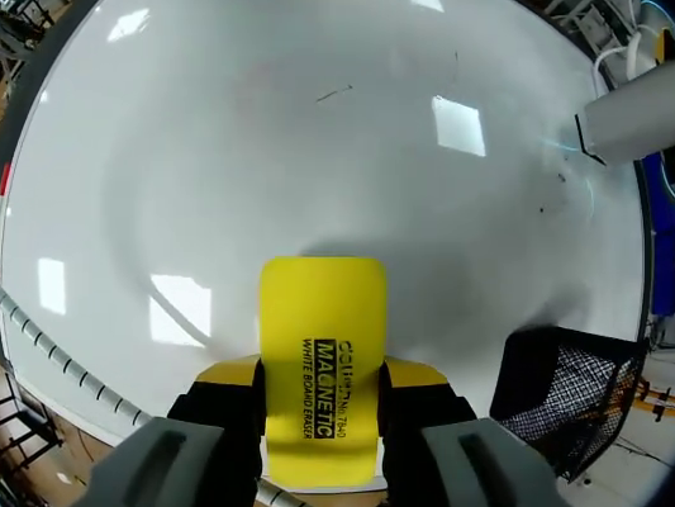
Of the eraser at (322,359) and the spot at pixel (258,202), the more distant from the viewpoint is the spot at pixel (258,202).
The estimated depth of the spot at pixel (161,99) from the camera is 13.4 centimetres.
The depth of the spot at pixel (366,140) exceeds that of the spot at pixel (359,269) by 4.8 centimetres.
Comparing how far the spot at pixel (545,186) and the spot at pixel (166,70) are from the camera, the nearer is the spot at pixel (166,70).
